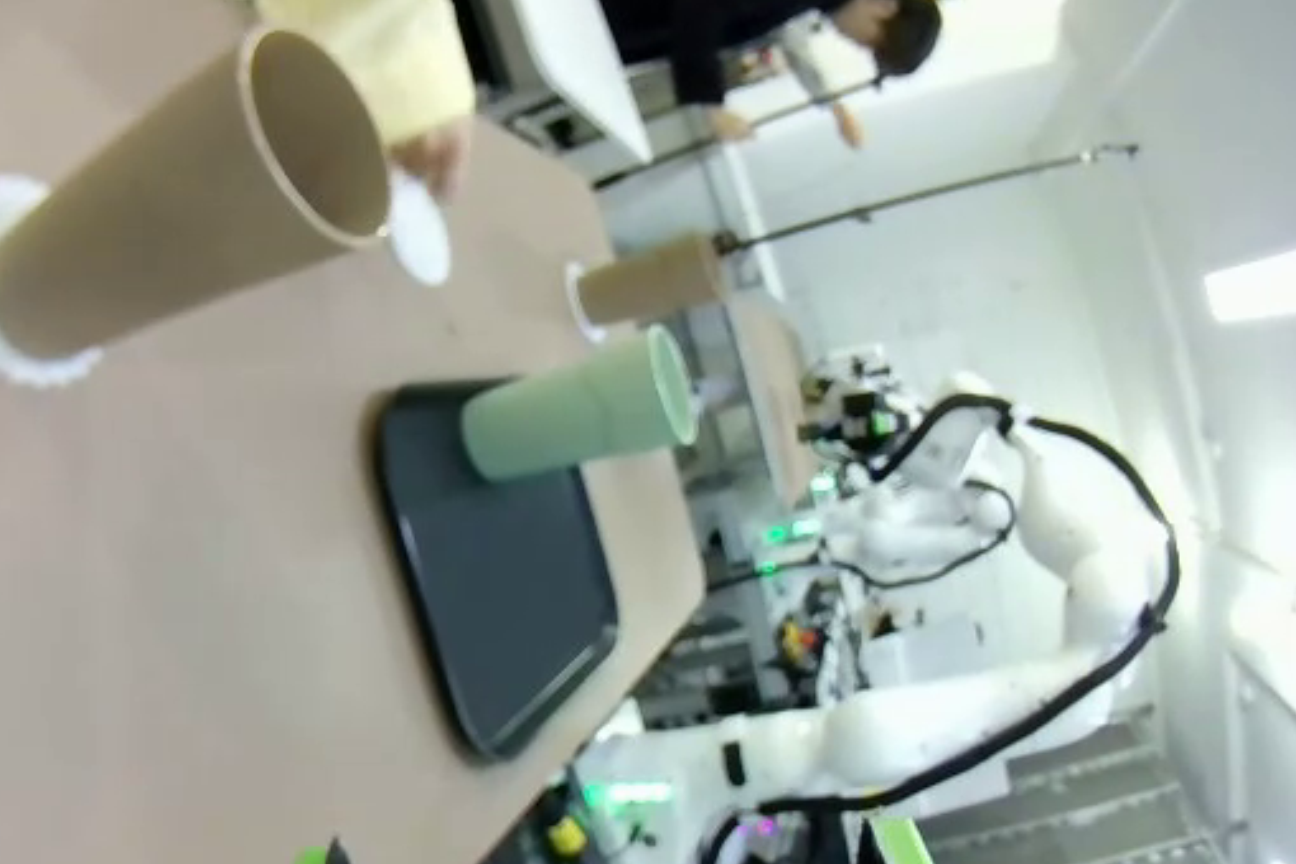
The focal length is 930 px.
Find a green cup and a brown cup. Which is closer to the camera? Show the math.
Green cup: at (616, 405), depth ≈ 63.6 cm
Brown cup: at (250, 179), depth ≈ 26.3 cm
Compare the depths: 26.3 < 63.6
Answer: brown cup
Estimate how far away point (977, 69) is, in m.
3.54
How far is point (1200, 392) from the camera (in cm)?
330.7
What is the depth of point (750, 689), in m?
2.57
